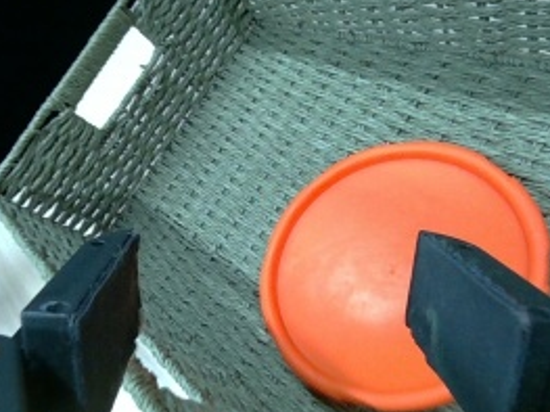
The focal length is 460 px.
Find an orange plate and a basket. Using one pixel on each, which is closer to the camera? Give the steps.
Orange plate: at (413, 187), depth ≈ 25.3 cm
Basket: at (312, 67), depth ≈ 35.3 cm
Depths: 25.3 < 35.3
Closer: orange plate
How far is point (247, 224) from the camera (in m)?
0.33
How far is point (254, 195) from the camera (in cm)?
33.7
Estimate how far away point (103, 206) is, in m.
0.39
